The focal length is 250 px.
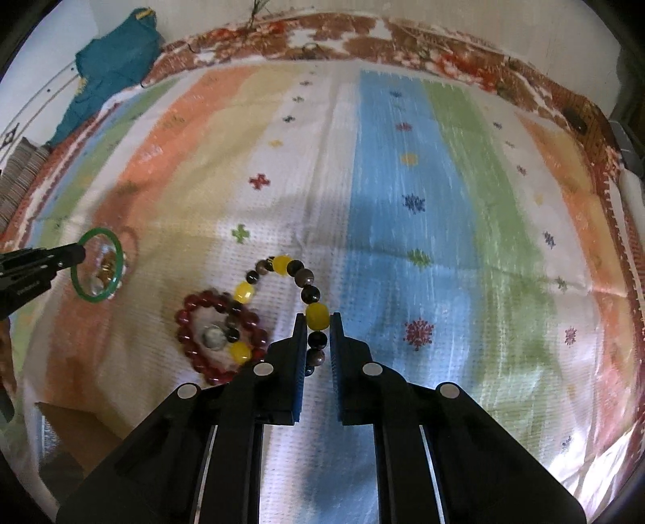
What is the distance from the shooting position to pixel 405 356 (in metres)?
0.154

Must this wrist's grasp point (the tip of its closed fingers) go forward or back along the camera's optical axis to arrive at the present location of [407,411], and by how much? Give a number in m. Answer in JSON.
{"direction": "back", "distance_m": 0.075}

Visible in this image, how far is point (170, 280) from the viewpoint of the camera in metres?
0.180

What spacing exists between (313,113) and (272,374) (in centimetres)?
30.2

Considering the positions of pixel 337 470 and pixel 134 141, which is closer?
pixel 337 470

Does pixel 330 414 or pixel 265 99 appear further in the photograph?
pixel 265 99

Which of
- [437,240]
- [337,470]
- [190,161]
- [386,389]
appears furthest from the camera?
[190,161]

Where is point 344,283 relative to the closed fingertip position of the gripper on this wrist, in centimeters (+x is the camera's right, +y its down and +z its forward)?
(1.4, -2.2, 4.6)

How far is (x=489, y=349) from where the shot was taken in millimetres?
152

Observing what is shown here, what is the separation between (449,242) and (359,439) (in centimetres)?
16.9

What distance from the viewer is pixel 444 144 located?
0.834ft

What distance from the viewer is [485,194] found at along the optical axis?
0.721ft

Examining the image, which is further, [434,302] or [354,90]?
[354,90]

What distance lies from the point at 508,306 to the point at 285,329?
185 mm

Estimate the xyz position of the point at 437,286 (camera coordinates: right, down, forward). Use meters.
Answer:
(0.088, 0.017, 0.175)

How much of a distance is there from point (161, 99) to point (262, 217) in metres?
0.421

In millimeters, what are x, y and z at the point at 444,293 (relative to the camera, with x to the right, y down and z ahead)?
(94, 23, 173)

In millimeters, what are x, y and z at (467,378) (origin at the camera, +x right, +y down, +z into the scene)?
(106, 84, 145)

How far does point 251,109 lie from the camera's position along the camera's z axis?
28.5 centimetres

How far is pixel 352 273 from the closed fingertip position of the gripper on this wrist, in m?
0.061

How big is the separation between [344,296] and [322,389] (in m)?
0.065

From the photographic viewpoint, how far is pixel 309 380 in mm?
149

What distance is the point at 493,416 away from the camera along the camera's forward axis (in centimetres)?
12.8

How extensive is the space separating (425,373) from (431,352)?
0.016 metres

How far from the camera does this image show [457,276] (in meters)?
0.178

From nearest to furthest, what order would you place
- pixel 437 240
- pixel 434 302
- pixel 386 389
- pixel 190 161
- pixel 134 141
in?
pixel 386 389
pixel 434 302
pixel 437 240
pixel 190 161
pixel 134 141

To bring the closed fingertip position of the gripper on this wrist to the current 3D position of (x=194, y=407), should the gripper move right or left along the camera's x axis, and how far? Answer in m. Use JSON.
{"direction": "left", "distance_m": 0.036}
